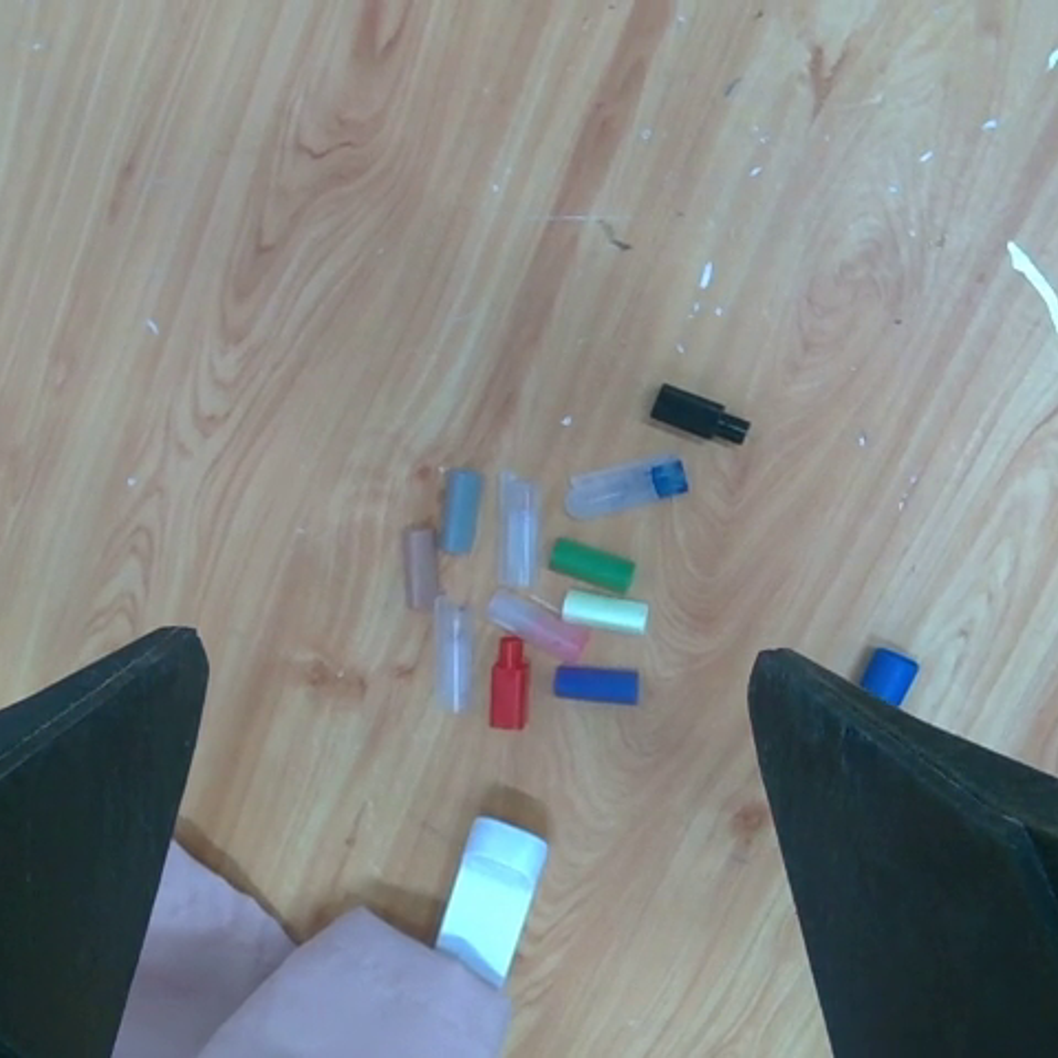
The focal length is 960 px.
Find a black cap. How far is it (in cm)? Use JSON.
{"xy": [688, 413], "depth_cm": 33.2}
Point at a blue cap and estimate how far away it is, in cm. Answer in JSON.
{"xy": [591, 684], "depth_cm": 35.1}
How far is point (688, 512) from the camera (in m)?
0.344
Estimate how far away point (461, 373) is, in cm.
35.9
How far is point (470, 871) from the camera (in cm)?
35.5
